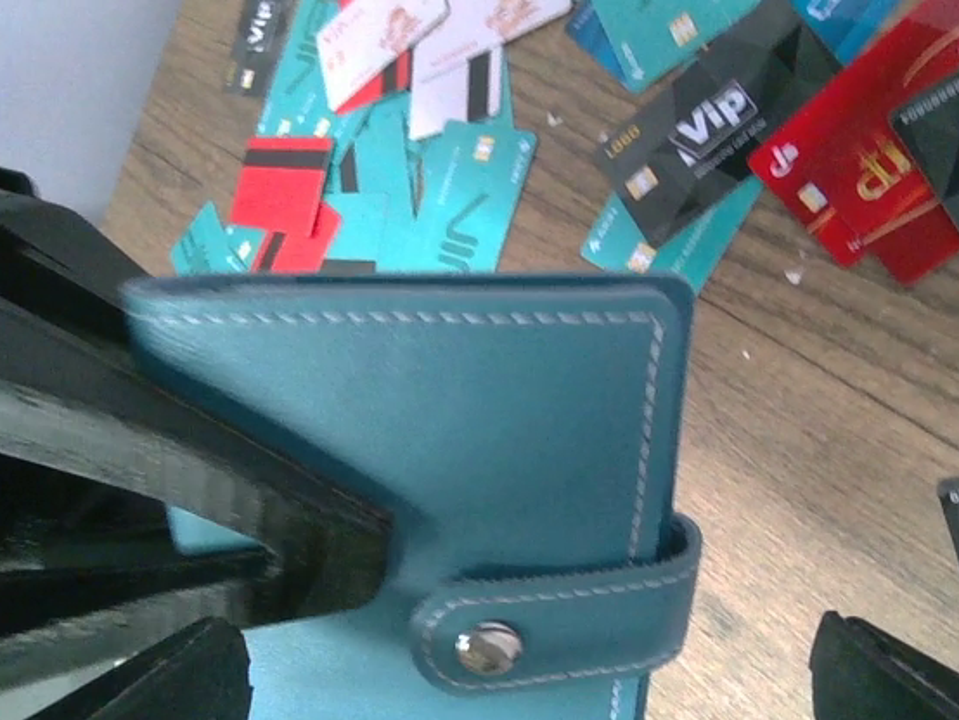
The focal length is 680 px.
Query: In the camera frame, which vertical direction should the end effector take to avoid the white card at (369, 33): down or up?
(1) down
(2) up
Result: 1
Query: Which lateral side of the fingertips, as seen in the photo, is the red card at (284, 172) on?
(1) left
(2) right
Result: 1
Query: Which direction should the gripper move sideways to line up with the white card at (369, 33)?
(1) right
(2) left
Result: 2
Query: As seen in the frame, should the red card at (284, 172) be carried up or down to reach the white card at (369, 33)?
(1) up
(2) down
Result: 1
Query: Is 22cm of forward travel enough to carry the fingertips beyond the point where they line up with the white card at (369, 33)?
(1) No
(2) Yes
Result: 1
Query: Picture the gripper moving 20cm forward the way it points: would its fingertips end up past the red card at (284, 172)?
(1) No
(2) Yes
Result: 1
